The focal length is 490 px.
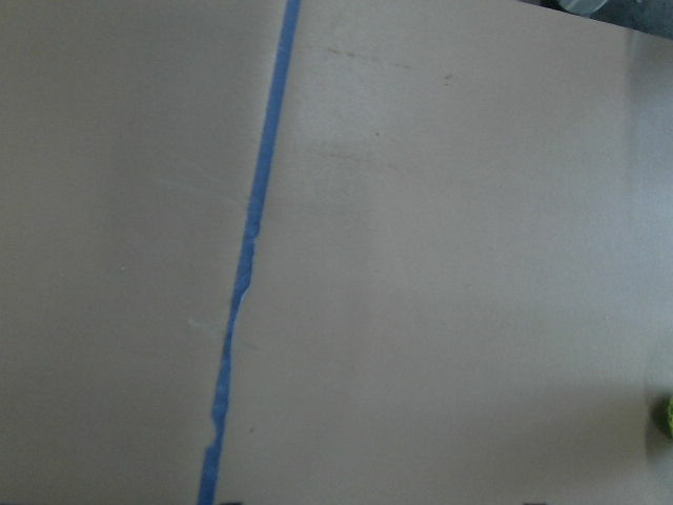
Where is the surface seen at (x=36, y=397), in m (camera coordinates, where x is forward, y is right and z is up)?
(0.286, -0.178, -0.086)

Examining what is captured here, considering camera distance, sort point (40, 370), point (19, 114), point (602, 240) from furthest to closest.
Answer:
point (602, 240), point (19, 114), point (40, 370)

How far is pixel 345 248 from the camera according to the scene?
332 millimetres

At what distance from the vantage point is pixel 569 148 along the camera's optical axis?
376mm

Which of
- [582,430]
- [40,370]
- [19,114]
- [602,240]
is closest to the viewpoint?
[40,370]

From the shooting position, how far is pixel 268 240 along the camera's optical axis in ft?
1.064

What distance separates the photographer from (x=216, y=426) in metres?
0.300

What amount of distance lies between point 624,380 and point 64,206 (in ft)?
1.316

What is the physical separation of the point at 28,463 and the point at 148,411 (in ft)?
0.231

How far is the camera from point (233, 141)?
0.331 metres

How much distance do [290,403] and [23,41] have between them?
0.294m

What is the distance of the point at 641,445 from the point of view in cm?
34.6

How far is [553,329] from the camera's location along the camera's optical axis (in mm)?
349

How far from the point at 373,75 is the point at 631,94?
8.49 inches

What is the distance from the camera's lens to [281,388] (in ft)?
1.018

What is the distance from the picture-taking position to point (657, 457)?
347 mm

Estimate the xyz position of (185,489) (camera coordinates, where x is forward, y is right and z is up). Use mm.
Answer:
(291, -91, -143)

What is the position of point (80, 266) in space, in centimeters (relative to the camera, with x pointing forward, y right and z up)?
(30.2, -16.0, -1.0)

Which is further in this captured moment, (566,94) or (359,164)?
(566,94)

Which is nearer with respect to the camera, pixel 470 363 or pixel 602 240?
pixel 470 363

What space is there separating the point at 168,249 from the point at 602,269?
0.311 metres

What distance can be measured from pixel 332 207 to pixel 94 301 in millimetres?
163

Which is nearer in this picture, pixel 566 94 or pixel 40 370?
pixel 40 370
